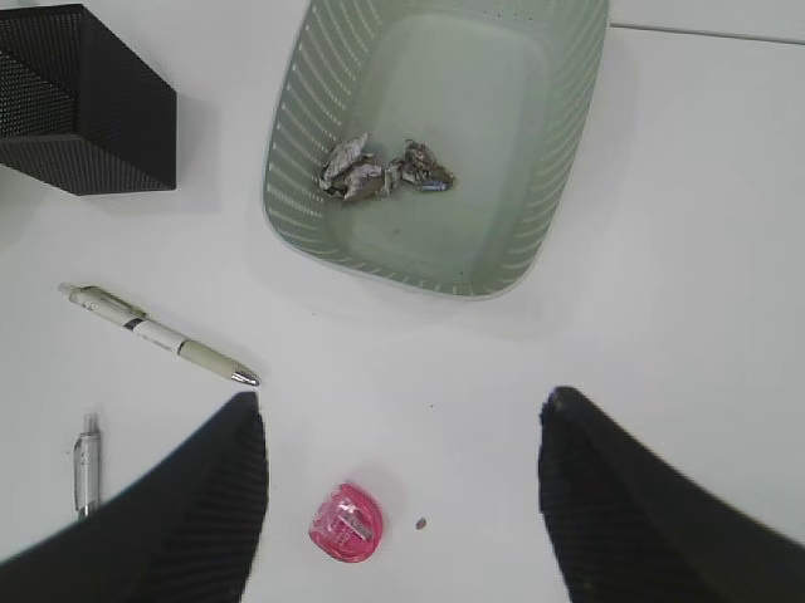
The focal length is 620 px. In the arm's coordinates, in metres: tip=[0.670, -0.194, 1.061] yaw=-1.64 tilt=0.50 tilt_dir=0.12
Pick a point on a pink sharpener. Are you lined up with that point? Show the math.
Pink sharpener: at (347, 524)
Spot straight below the gripper: (434, 342)
Gap right in the image ≈ -0.052 m
Gap up in the image ≈ -0.106 m
Image right, in the arm's axes = (cos(yaw), sin(yaw)) = (cos(-1.64), sin(-1.64)) = (-0.069, -0.998)
Image up, in the arm's axes = (-sin(yaw), cos(yaw)) = (0.998, -0.069)
Move = gap right * image right + gap up * image up = -0.052 * (-0.069, -0.998) + (-0.106) * (0.998, -0.069) = (-0.102, 0.059) m
Target = tip + move = (0.670, -0.194) + (-0.102, 0.059) = (0.568, -0.135) m
Distance to move = sqrt((-0.102)^2 + 0.059^2) = 0.118 m
Lined up (within 0.02 m)? 0.118 >= 0.02, so no
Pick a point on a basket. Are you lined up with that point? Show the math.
Basket: at (487, 82)
Spot straight below the gripper: (434, 342)
Gap right in the image ≈ 0.036 m
Gap up in the image ≈ 0.172 m
Image right, in the arm's axes = (cos(yaw), sin(yaw)) = (cos(-1.64), sin(-1.64)) = (-0.069, -0.998)
Image up, in the arm's axes = (-sin(yaw), cos(yaw)) = (0.998, -0.069)
Move = gap right * image right + gap up * image up = 0.036 * (-0.069, -0.998) + 0.172 * (0.998, -0.069) = (0.169, -0.048) m
Target = tip + move = (0.670, -0.194) + (0.169, -0.048) = (0.839, -0.242) m
Distance to move = sqrt(0.169^2 + (-0.048)^2) = 0.176 m
Lined up (within 0.02 m)? 0.176 >= 0.02, so no
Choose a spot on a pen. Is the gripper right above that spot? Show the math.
Pen: at (91, 298)
Spot straight below the gripper: (434, 342)
Gap right in the image ≈ -0.224 m
Gap up in the image ≈ 0.031 m
Image right, in the arm's axes = (cos(yaw), sin(yaw)) = (cos(-1.64), sin(-1.64)) = (-0.069, -0.998)
Image up, in the arm's axes = (-sin(yaw), cos(yaw)) = (0.998, -0.069)
Move = gap right * image right + gap up * image up = -0.224 * (-0.069, -0.998) + 0.031 * (0.998, -0.069) = (0.046, 0.221) m
Target = tip + move = (0.670, -0.194) + (0.046, 0.221) = (0.716, 0.027) m
Distance to move = sqrt(0.046^2 + 0.221^2) = 0.226 m
Lined up (within 0.02 m)? 0.226 >= 0.02, so no
